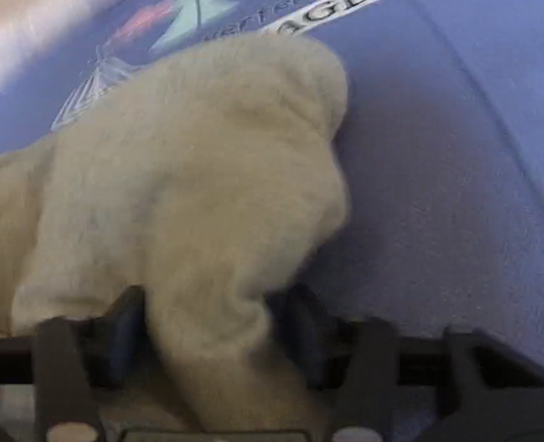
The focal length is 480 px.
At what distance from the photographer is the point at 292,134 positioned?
142 millimetres

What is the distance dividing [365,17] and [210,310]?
0.674 feet

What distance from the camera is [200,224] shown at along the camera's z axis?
5.06 inches

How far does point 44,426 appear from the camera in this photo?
5.8cm

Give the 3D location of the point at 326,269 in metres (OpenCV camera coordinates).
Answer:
(0.019, 0.017, 0.165)

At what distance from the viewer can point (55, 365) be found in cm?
7.3

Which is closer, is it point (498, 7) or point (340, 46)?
point (498, 7)

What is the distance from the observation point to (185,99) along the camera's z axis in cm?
16.2

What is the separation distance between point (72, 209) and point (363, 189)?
104mm

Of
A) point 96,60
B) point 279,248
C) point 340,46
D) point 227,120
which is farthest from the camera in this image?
point 96,60

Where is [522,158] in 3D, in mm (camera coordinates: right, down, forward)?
(88, -20, 153)

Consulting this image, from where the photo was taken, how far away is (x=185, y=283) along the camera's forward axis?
0.121 m

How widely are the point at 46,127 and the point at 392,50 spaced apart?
0.301 metres

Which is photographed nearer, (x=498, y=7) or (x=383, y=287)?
(x=383, y=287)

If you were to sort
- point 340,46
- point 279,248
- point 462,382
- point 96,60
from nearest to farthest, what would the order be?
point 462,382 → point 279,248 → point 340,46 → point 96,60

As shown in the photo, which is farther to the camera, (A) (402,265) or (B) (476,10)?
(B) (476,10)

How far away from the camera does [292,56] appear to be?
0.552ft

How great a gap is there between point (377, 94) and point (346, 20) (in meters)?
0.080

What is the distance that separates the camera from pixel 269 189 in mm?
127

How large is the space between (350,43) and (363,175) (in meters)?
0.097

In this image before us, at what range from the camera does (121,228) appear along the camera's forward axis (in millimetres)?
141

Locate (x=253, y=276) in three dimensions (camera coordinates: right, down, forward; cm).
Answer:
(-0.4, 1.3, 11.6)

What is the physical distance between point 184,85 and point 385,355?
0.403 feet
